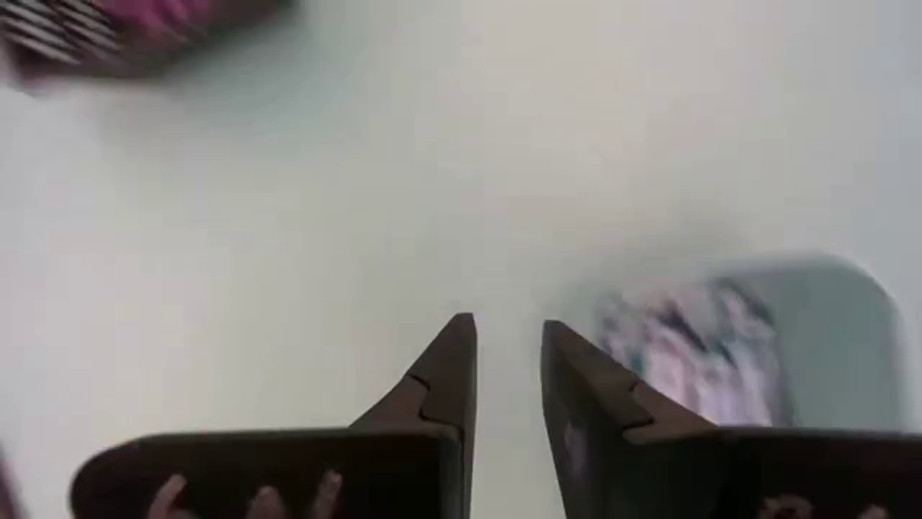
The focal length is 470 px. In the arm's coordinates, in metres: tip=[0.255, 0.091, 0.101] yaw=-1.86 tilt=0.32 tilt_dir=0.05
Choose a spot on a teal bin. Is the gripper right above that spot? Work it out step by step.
Teal bin: at (807, 346)
Spot straight below the gripper: (517, 292)
Offset right in the image ~ 0.130 m
Offset up in the image ~ -0.023 m
Image right, in the arm's axes = (cos(yaw), sin(yaw)) = (cos(-1.86), sin(-1.86)) = (-0.285, -0.958)
Image up, in the arm's axes = (-sin(yaw), cos(yaw)) = (0.958, -0.285)
Move = offset right * image right + offset up * image up = 0.130 * (-0.285, -0.958) + (-0.023) * (0.958, -0.285) = (-0.059, -0.118) m
Goal = tip + move = (0.255, 0.091) + (-0.059, -0.118) = (0.196, -0.027) m
Distance to move = sqrt((-0.059)**2 + (-0.118)**2) = 0.132 m
Lined up (within 0.02 m)? 0.132 >= 0.02, so no
